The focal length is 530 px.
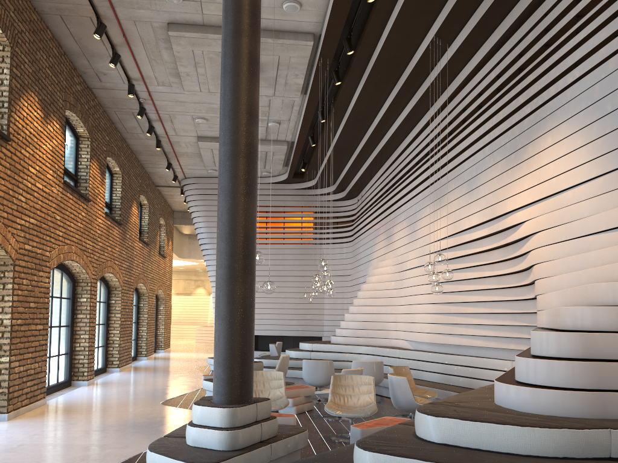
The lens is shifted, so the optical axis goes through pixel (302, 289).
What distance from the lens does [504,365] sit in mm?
8147

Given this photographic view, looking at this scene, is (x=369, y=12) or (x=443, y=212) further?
(x=443, y=212)

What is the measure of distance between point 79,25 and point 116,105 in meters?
3.32

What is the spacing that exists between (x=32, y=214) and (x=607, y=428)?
315 inches

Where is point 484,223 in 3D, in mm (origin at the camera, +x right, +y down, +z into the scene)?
(2585, -936, 7579)

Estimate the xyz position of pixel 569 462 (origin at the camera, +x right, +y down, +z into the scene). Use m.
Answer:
(1.46, 0.95, 2.92)

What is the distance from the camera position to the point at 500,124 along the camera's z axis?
7.17 m

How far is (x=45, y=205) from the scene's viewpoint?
28.4ft

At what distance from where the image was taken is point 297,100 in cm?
1103

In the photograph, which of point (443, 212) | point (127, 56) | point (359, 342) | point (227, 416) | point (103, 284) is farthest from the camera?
point (103, 284)

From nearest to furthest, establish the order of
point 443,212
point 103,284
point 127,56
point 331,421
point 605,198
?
point 605,198, point 331,421, point 443,212, point 127,56, point 103,284

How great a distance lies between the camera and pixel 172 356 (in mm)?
19624

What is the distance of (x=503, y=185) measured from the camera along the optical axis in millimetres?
6878

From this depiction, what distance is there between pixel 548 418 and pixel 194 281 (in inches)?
1423

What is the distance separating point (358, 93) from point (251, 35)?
215 inches

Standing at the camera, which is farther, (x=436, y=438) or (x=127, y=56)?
(x=127, y=56)

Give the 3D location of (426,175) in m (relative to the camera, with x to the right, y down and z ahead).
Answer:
(2.29, -2.11, 9.83)

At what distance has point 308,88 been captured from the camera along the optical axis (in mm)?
10612

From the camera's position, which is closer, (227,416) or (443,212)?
(227,416)

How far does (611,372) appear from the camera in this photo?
332 cm

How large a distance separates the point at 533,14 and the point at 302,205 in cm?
1170

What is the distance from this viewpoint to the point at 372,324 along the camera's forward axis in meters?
12.0

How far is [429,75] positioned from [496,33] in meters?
1.85
